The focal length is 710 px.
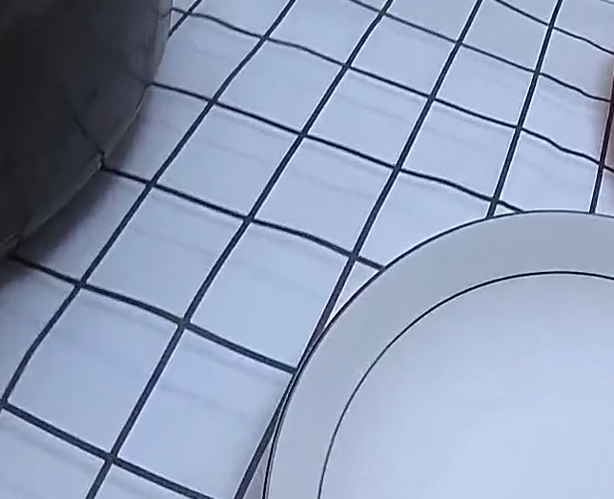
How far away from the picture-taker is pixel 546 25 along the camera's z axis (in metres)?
0.335

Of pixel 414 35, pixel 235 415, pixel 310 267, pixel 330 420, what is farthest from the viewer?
pixel 414 35

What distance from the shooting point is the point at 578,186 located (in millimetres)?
268

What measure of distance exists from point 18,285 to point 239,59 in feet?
0.431

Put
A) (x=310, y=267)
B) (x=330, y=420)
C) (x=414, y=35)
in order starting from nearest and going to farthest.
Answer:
(x=330, y=420)
(x=310, y=267)
(x=414, y=35)

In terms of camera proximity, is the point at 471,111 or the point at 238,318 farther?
the point at 471,111

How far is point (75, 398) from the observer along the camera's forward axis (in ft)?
0.642

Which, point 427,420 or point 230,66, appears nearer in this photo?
point 427,420

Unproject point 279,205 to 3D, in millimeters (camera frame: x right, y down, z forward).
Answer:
(-9, -15, 245)

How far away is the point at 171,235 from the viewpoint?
0.765 ft

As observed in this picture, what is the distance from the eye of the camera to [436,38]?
314mm

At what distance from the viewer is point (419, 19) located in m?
0.321

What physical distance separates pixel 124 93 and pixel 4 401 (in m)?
0.098

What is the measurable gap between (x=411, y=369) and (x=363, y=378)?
14mm

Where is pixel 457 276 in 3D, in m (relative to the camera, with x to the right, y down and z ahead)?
(0.043, 0.007, 0.202)

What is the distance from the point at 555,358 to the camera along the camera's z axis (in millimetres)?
201

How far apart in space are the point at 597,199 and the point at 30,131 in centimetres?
20.5

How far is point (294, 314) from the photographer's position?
8.65 inches

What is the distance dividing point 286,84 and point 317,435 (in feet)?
0.515

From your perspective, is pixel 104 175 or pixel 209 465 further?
pixel 104 175

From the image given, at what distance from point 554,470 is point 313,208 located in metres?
0.118

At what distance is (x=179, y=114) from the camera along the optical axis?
26.8cm

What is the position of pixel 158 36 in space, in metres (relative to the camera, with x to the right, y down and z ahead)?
(-0.050, -0.073, 0.233)
